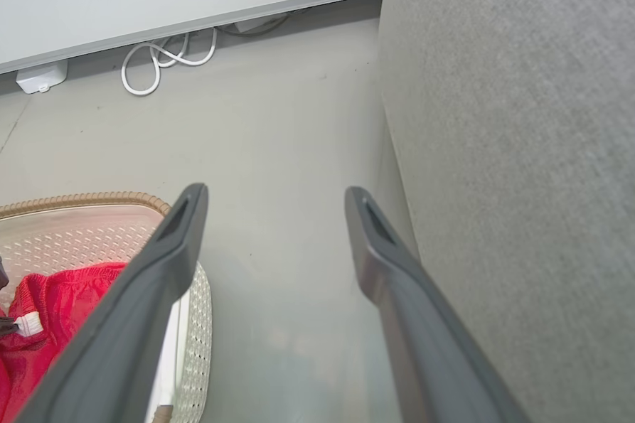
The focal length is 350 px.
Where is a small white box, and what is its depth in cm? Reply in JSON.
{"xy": [39, 77], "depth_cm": 68.8}
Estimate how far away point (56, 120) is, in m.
0.644
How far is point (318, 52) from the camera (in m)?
0.625
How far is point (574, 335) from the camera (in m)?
0.108
